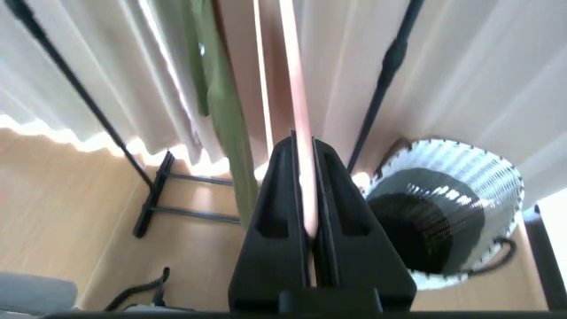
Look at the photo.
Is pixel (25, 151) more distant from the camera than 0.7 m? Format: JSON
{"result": true}
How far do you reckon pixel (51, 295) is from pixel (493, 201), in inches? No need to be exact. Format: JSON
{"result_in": 44}
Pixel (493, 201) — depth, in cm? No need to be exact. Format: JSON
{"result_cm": 83}
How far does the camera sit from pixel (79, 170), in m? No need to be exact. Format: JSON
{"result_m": 1.24}
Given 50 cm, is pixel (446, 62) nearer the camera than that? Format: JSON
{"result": false}
